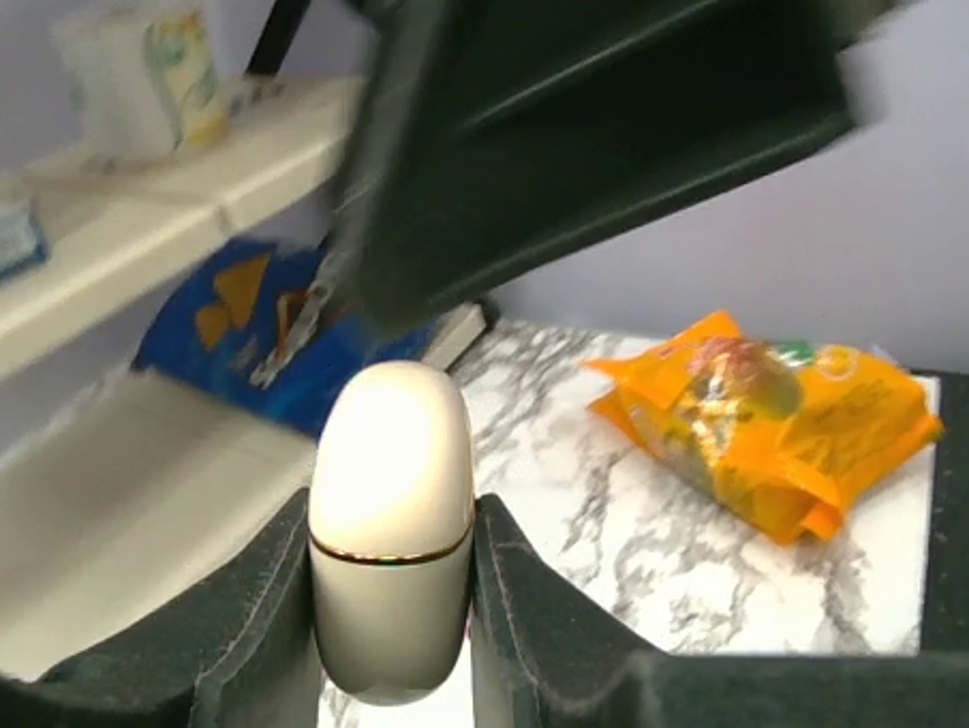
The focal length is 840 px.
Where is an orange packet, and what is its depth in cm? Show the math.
Position in the image: (783, 429)
Edges: (700, 490), (800, 343)
Span in pixels = √((800 - 700)² + (490 - 343)²) = 178 px
True span ≈ 11.5 cm
Distance from the camera = focal length · true span / span in pixels = 840 · 11.5 / 178 = 54.3 cm
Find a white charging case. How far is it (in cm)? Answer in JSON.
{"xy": [390, 514], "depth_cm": 11.2}
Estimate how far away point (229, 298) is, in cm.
76.1
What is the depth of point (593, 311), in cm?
78.5
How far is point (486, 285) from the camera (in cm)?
13.8
